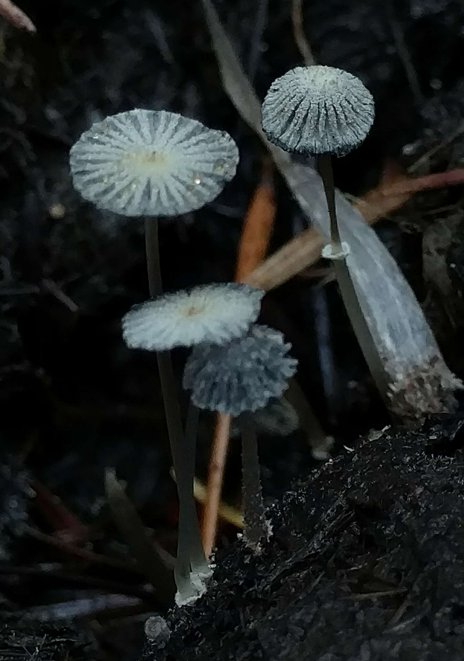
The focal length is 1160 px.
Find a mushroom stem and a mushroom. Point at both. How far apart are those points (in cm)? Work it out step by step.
Mushroom stem: pixel (176, 443), depth ≈ 13.3 cm
Mushroom: pixel (152, 191), depth ≈ 12.0 cm
Difference across the image ≈ 2.7 cm
Depth difference = 13.3 - 12.0 = 1.3 cm
Straight-line distance = √(difference across the image² + depth difference²) = √(2.7² + 1.3²) = 3.0 cm
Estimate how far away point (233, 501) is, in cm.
17.2
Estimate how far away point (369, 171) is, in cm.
17.6
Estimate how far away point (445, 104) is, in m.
0.170
